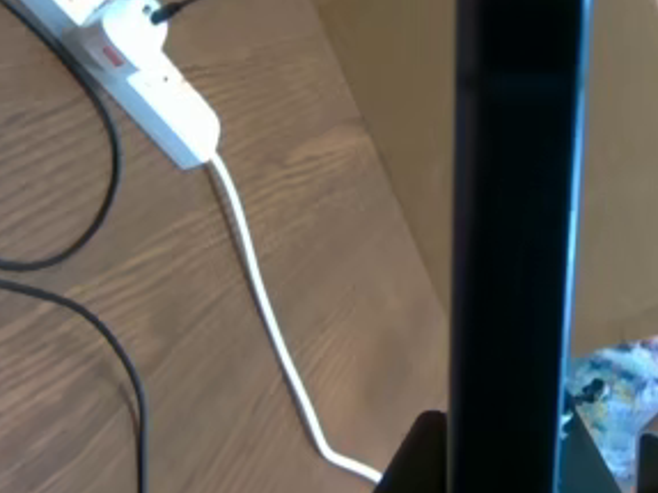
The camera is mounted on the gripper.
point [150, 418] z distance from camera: 22 inches
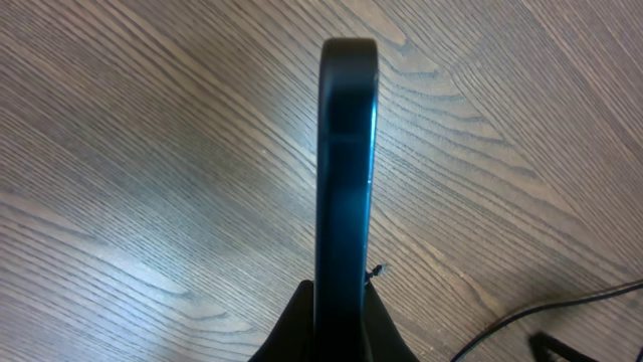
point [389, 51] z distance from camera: 10 inches
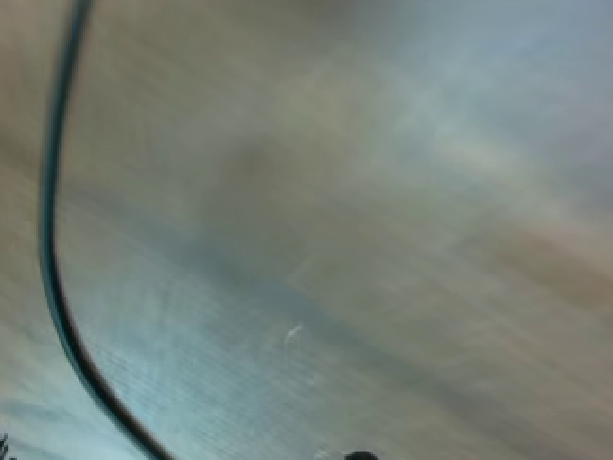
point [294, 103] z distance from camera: 8 inches
